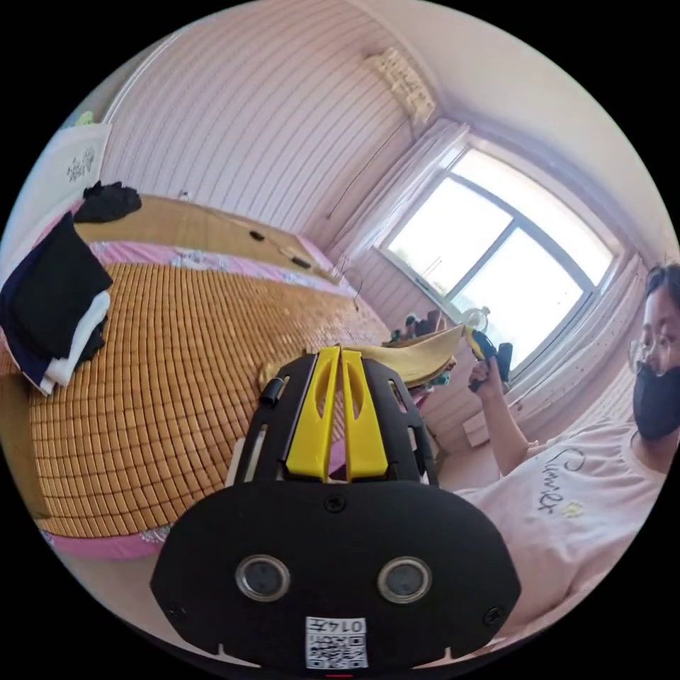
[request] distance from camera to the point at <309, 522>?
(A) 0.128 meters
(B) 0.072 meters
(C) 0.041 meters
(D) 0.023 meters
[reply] C
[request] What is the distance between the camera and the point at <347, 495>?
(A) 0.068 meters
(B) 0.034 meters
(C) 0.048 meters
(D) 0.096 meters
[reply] C
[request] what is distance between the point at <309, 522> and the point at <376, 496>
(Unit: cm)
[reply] 2.0 centimeters
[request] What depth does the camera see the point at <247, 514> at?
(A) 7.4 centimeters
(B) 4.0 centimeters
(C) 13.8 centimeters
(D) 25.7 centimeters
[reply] B
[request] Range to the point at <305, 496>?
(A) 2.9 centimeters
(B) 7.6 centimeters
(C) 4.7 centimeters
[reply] C
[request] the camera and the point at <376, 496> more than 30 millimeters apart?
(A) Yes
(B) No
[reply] A
